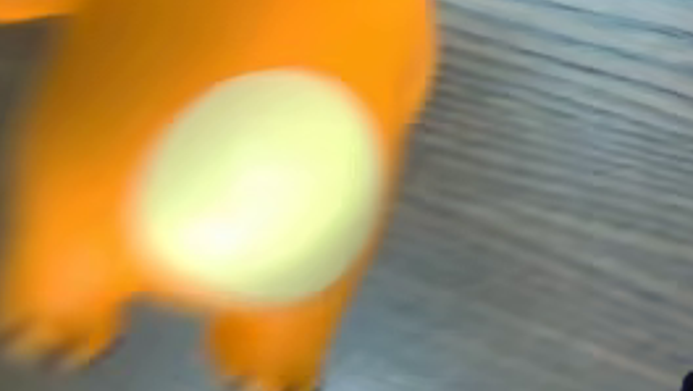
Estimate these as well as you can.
Q1. Please determine whether the spot at pixel <552, 266> is closer to the camera than the spot at pixel <300, 61>.
A1. No

Q2. Please determine whether the spot at pixel <324, 22> is closer to the camera than the spot at pixel <408, 253>.
A2. Yes

Q3. Please determine whether the spot at pixel <460, 38> is closer to the camera than the spot at pixel <187, 174>.
A3. No

Q4. camera to the spot at pixel <313, 153> distance pls
A4. Around 12.5 centimeters

Q5. The spot at pixel <187, 174> from the spot at pixel <313, 153>, distance?
A5. Around 1.9 centimeters

